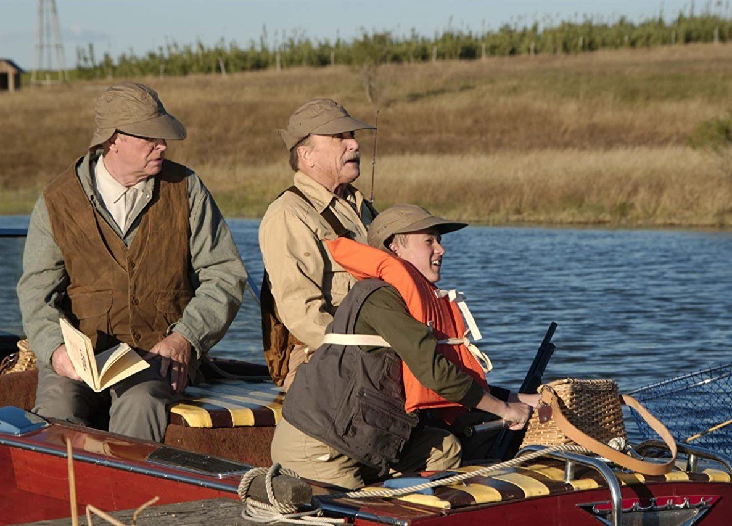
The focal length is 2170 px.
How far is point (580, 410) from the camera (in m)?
7.193
